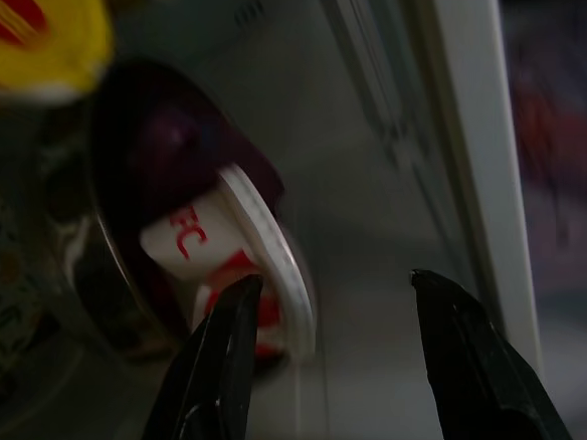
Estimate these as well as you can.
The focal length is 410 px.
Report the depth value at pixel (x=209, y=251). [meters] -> From the viewpoint of this photo, pixel (x=209, y=251) is 0.142 m away.
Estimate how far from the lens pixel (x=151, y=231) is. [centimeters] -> Pixel (x=151, y=231) is at a depth of 14.8 cm.
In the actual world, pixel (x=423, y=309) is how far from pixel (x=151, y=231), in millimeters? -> A straight line from pixel (x=423, y=309) to pixel (x=151, y=231) would be 98 mm long.
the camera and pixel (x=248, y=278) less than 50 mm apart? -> no
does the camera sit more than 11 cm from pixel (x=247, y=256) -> yes
